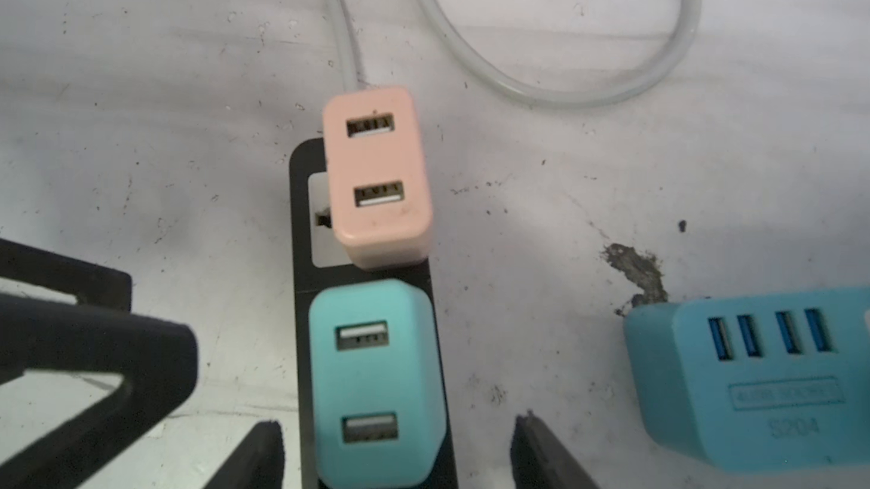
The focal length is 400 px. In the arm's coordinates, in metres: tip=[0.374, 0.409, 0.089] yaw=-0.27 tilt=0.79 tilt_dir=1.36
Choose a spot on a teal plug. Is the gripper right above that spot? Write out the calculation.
Teal plug: pixel (376, 385)
Spot straight below the gripper: (387, 439)
Error right in the picture: about -0.001 m
Error up in the picture: about 0.012 m
Picture right, in the arm's axes = (cos(yaw), sin(yaw)) = (cos(-0.27), sin(-0.27)) = (0.964, -0.267)
Picture up, in the arm's axes = (-sin(yaw), cos(yaw)) = (0.267, 0.964)
Move = error right * picture right + error up * picture up = -0.001 * (0.964, -0.267) + 0.012 * (0.267, 0.964) = (0.002, 0.012) m
Goal = tip + move = (0.374, 0.409) + (0.002, 0.012) = (0.376, 0.421) m
Distance to move = sqrt(0.002^2 + 0.012^2) = 0.012 m
Lined up (within 0.02 m)? 0.012 < 0.02, so yes
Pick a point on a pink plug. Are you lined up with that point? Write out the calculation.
Pink plug: pixel (376, 173)
Spot straight below the gripper: (387, 439)
Error right in the picture: about -0.002 m
Error up in the picture: about 0.059 m
Picture right, in the arm's axes = (cos(yaw), sin(yaw)) = (cos(-0.27), sin(-0.27)) = (0.964, -0.267)
Picture up, in the arm's axes = (-sin(yaw), cos(yaw)) = (0.267, 0.964)
Move = error right * picture right + error up * picture up = -0.002 * (0.964, -0.267) + 0.059 * (0.267, 0.964) = (0.014, 0.057) m
Goal = tip + move = (0.374, 0.409) + (0.014, 0.057) = (0.388, 0.466) m
Distance to move = sqrt(0.014^2 + 0.057^2) = 0.059 m
Lined up (within 0.02 m)? 0.059 >= 0.02, so no
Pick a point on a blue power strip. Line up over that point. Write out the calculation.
Blue power strip: pixel (682, 359)
Spot straight below the gripper: (387, 439)
Error right in the picture: about 0.093 m
Error up in the picture: about 0.015 m
Picture right, in the arm's axes = (cos(yaw), sin(yaw)) = (cos(-0.27), sin(-0.27)) = (0.964, -0.267)
Picture up, in the arm's axes = (-sin(yaw), cos(yaw)) = (0.267, 0.964)
Move = error right * picture right + error up * picture up = 0.093 * (0.964, -0.267) + 0.015 * (0.267, 0.964) = (0.094, -0.010) m
Goal = tip + move = (0.374, 0.409) + (0.094, -0.010) = (0.468, 0.399) m
Distance to move = sqrt(0.094^2 + (-0.010)^2) = 0.095 m
Lined up before moving (within 0.02 m)? 0.095 >= 0.02, so no
